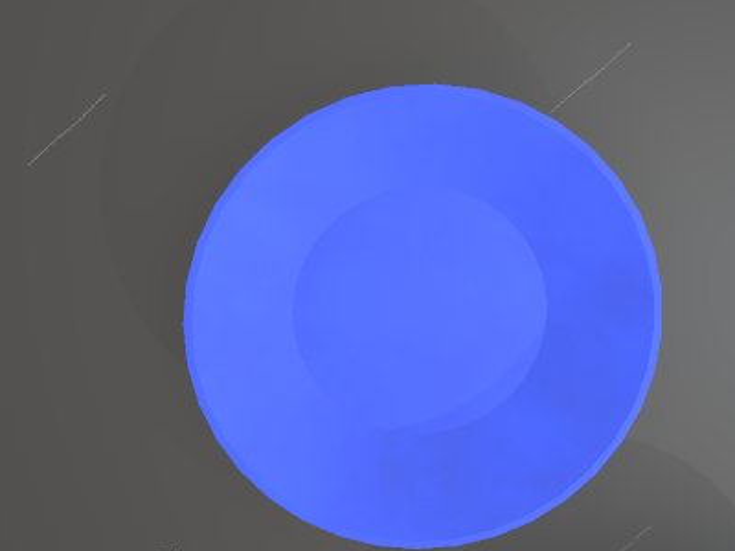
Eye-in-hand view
Quick one: depth of the plate seen at x=423, y=316? Report lengths in mm. Roughly is fine.
321
Give me the range from the camera to pixel x=427, y=318. Report lengths in mm. Roughly is fine.
321
What is the distance between the camera and pixel x=456, y=166? Report lengths in mm. Roughly is fine.
304
